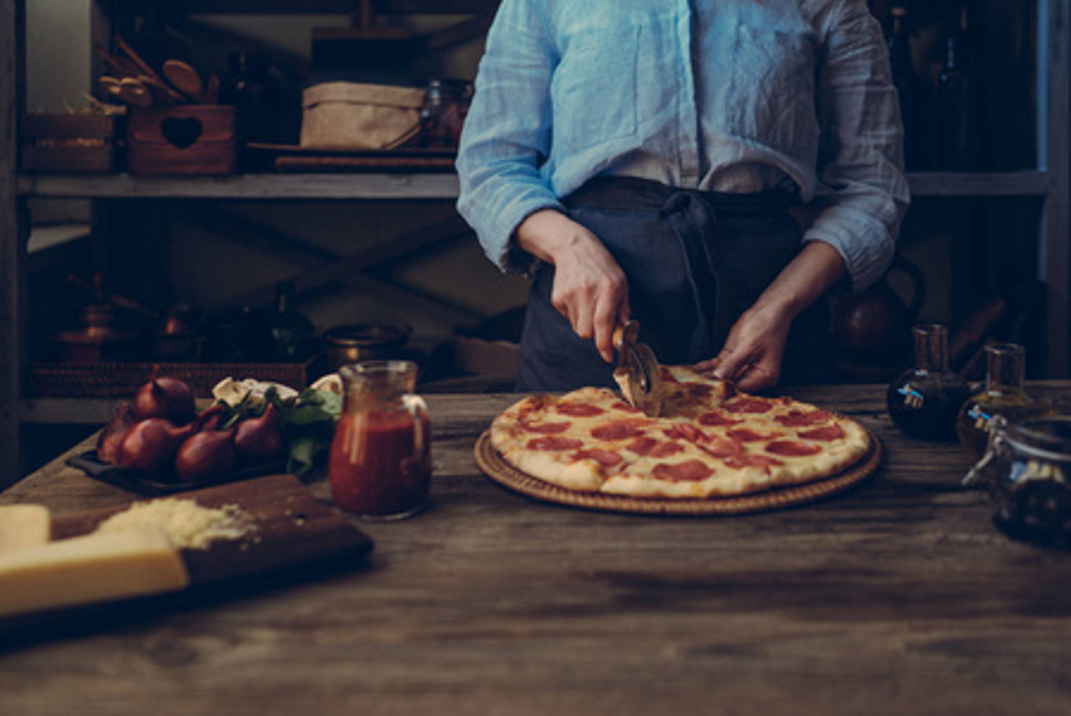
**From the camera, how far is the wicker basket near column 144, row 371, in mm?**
2326 millimetres.

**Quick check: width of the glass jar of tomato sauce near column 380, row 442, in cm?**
Around 7.5 centimetres across.

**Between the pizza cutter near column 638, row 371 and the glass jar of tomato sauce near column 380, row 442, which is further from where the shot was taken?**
The pizza cutter is deeper.

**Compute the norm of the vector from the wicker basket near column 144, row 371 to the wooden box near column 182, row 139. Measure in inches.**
Around 14.2 inches, point to point.

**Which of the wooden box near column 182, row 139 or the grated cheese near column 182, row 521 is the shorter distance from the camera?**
That's the grated cheese.

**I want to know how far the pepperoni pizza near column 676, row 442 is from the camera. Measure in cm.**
Roughly 129.6 centimetres.

